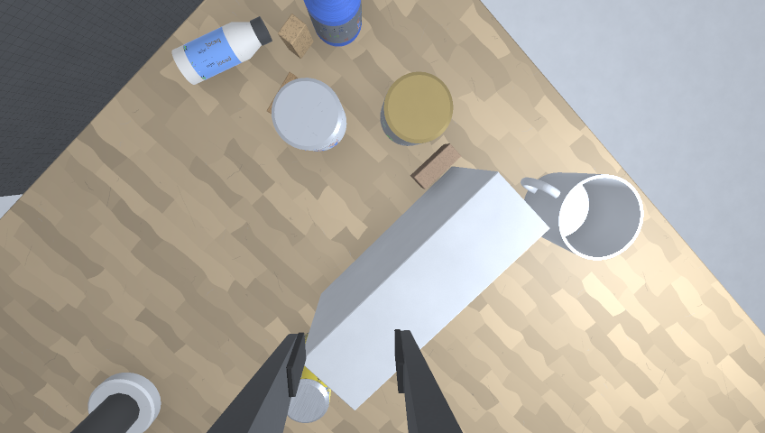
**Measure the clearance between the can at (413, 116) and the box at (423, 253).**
Approximately 51 millimetres

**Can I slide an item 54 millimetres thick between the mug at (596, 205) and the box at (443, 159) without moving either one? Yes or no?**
Yes

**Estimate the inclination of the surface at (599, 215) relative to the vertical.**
Approximately 1 deg

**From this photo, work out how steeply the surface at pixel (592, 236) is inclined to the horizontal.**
Approximately 89 deg

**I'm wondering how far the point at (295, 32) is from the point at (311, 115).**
Approximately 104 millimetres

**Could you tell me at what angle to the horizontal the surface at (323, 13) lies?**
Approximately 57 deg

